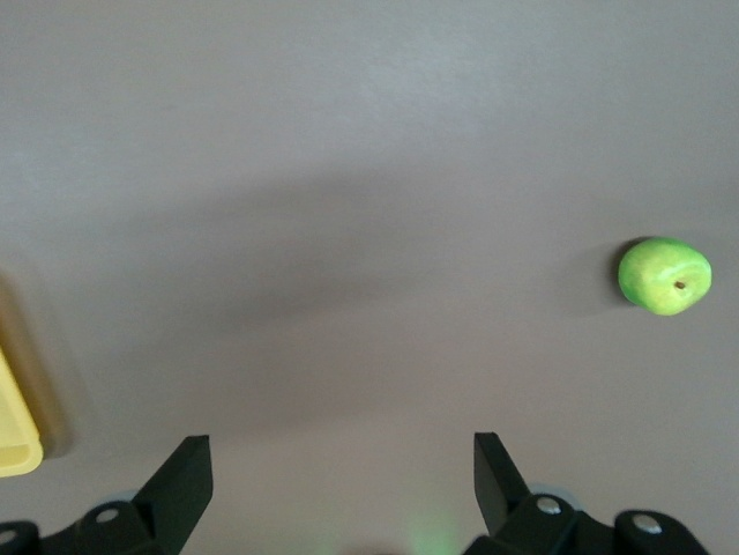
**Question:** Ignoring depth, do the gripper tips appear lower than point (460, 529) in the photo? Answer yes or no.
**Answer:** no

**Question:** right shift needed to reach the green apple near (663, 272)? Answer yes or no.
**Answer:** yes

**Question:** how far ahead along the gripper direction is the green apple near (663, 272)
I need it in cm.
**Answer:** 28.9 centimeters

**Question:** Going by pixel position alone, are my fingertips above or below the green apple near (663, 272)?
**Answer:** below

